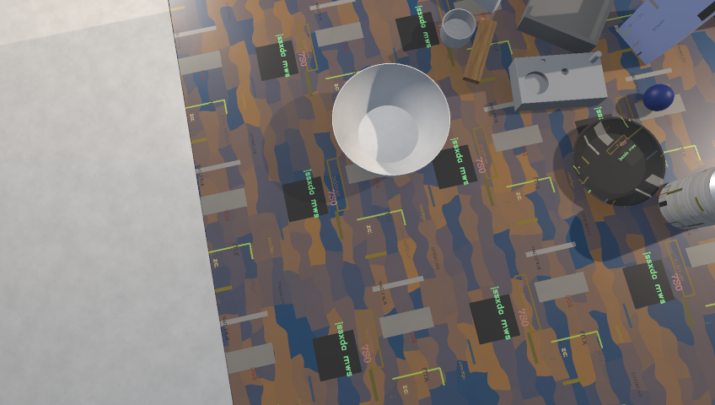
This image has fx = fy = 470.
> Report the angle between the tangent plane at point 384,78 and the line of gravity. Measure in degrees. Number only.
25
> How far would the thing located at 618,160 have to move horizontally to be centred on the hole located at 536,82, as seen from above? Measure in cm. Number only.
16.5
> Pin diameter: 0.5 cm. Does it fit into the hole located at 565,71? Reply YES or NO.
YES.
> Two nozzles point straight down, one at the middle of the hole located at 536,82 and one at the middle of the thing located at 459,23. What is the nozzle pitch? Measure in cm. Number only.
14.7
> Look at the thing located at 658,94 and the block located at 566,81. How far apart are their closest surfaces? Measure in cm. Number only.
6.1
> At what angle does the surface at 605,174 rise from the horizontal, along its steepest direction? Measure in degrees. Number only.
0
